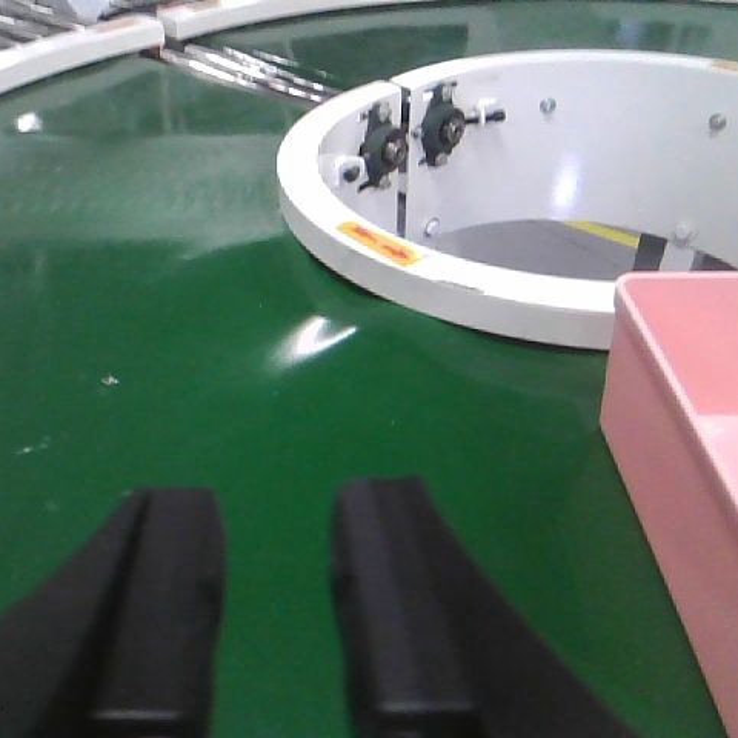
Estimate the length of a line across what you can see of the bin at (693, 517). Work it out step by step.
Physical span: about 20.2 cm
Edges: (693, 272), (693, 652)
Span in pixels = 652 - 272 = 380 px
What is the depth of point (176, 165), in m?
0.853
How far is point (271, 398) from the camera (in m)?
0.514
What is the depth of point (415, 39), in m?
1.213
